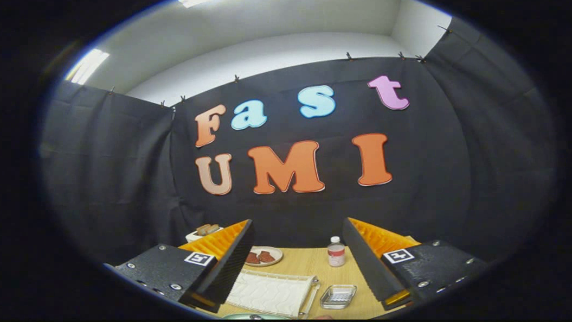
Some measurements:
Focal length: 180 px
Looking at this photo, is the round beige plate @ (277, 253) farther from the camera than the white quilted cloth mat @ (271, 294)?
Yes.

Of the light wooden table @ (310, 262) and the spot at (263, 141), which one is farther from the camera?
The spot at (263, 141).

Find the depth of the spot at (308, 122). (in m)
0.837 m.

